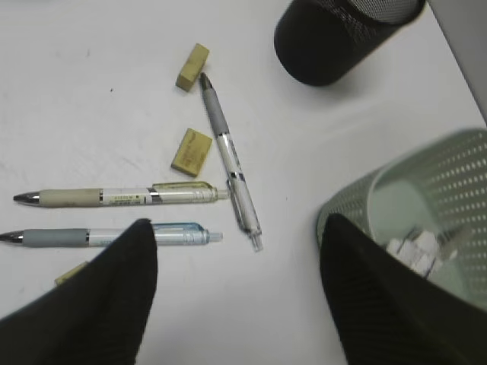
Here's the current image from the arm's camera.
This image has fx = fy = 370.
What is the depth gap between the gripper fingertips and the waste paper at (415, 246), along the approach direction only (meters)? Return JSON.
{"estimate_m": 0.152}
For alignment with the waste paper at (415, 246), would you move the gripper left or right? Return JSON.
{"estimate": "right"}
